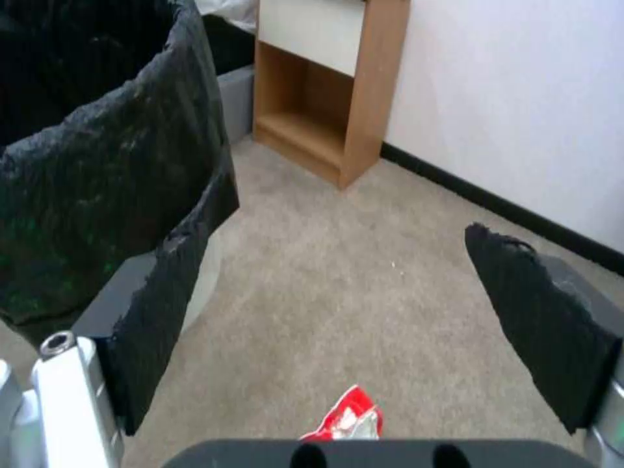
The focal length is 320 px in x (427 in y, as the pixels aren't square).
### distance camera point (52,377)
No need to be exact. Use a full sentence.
The estimated depth of point (52,377) from the camera is 6 centimetres.

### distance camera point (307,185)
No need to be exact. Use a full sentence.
The estimated depth of point (307,185) from the camera is 105 centimetres.

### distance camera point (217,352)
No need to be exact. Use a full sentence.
The estimated depth of point (217,352) from the camera is 59 centimetres.

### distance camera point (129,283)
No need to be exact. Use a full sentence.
The estimated depth of point (129,283) from the camera is 8 centimetres.

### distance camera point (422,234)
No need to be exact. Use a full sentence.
The estimated depth of point (422,234) from the camera is 97 centimetres.

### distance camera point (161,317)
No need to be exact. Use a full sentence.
The estimated depth of point (161,317) from the camera is 9 centimetres.

